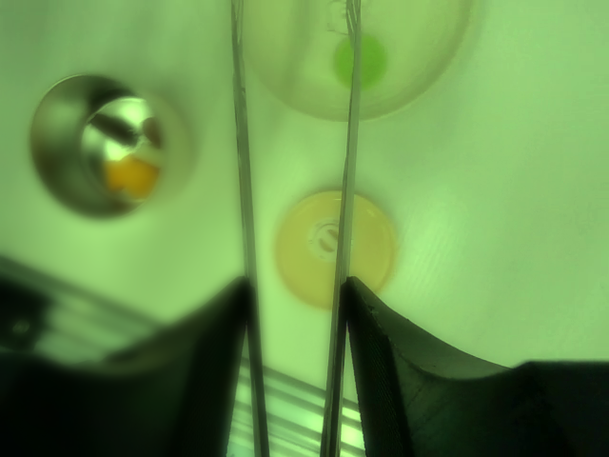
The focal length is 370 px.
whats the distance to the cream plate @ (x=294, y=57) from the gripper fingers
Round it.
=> Around 25 cm, I'd say.
